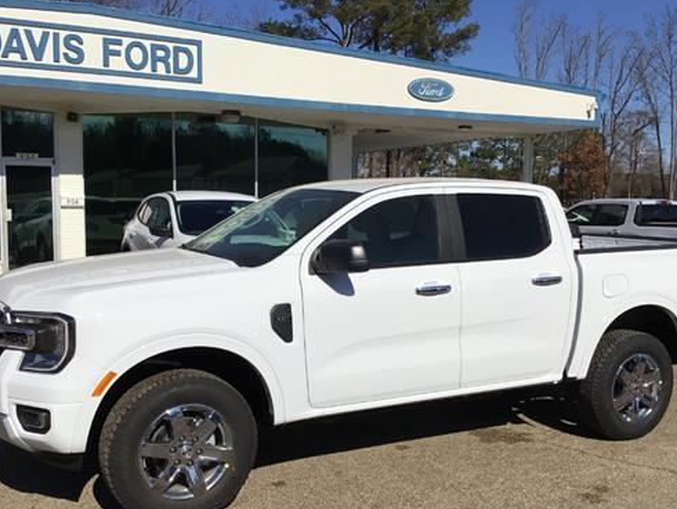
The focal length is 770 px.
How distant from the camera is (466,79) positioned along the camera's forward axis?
17273mm

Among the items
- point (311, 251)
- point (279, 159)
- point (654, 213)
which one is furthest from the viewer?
point (279, 159)

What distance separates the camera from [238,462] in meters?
4.06

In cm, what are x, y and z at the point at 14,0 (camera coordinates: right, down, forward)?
(-505, -395, 1218)

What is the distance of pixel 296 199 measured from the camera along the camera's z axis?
5061 mm

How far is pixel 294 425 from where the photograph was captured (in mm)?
4477

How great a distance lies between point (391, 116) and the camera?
665 inches

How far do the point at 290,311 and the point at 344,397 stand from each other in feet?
2.02

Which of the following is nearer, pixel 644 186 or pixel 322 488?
pixel 322 488

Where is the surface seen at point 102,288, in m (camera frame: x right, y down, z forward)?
(-1.17, 0.17, 3.84)

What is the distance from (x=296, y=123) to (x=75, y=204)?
17.9 feet

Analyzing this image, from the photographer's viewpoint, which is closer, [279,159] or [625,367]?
[625,367]

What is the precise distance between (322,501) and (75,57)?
10301mm

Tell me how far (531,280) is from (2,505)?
340 cm

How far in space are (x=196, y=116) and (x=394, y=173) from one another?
96.6ft

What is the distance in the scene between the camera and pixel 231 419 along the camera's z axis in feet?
13.2

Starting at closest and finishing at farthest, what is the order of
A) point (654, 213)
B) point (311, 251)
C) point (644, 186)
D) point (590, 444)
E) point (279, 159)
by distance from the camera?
point (311, 251)
point (590, 444)
point (654, 213)
point (279, 159)
point (644, 186)

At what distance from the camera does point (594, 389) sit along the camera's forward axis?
203 inches

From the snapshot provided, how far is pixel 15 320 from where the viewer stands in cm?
383

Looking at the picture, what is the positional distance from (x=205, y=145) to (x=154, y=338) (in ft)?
42.9

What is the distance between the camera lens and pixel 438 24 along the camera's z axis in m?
34.7

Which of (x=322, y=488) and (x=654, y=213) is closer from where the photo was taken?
(x=322, y=488)

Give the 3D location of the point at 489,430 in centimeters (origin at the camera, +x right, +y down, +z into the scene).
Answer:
(112, 130, 562)
